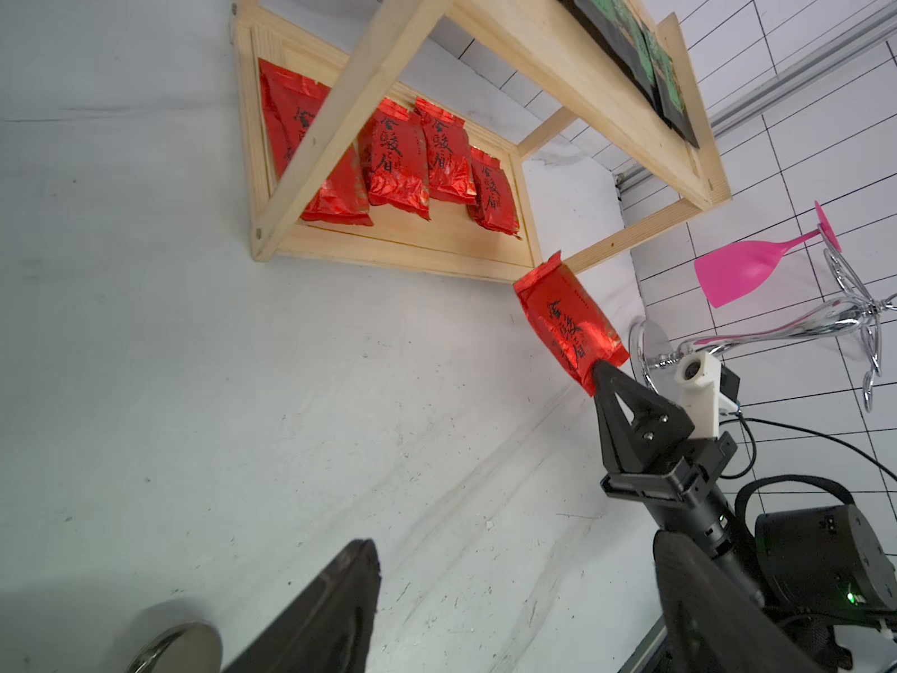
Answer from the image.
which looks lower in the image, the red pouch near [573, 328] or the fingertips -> the fingertips
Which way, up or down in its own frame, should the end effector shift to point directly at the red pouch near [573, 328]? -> down
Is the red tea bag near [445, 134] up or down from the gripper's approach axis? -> up
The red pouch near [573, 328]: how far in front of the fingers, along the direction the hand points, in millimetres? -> 198 mm
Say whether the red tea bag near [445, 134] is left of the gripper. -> yes
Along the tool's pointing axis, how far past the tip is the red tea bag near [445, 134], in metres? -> 0.336 m
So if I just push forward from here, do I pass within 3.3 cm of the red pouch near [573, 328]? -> no
